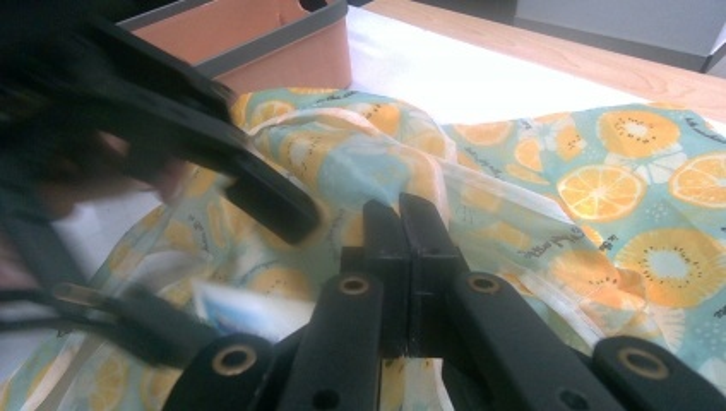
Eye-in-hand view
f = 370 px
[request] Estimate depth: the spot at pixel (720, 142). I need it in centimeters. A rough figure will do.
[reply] 21 cm
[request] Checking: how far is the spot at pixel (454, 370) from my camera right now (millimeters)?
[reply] 71 mm
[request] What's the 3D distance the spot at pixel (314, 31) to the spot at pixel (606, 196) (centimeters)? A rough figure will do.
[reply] 29 cm
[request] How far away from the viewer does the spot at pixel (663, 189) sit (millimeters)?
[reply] 214 mm
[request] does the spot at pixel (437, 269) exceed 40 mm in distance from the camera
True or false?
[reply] True
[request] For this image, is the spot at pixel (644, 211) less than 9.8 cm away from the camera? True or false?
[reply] False
